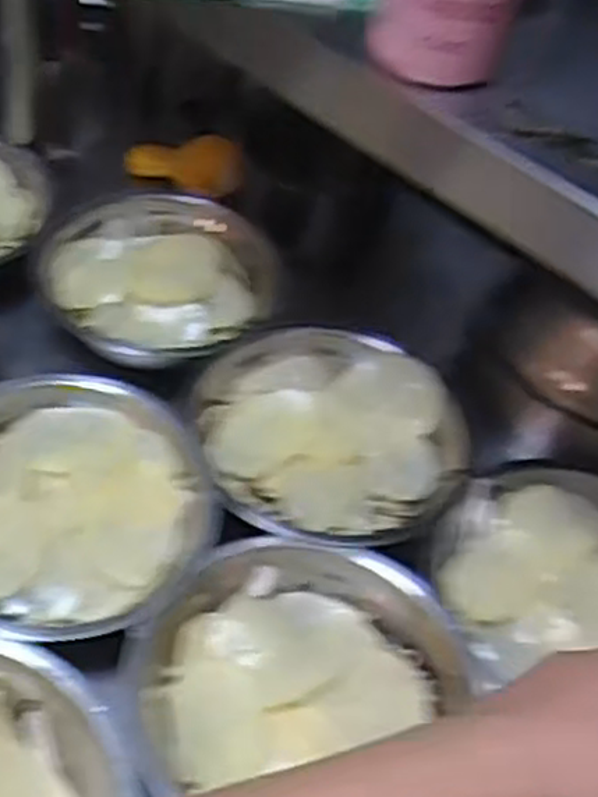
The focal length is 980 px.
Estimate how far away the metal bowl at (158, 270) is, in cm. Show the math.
Edges: (33, 275), (284, 275)
Actual span: about 20.1 cm
Span in the image = 284 - 33 = 251 px
Depth = focal length * actual span / span in the image = 980 * 20.1 / 251 = 78.5 cm
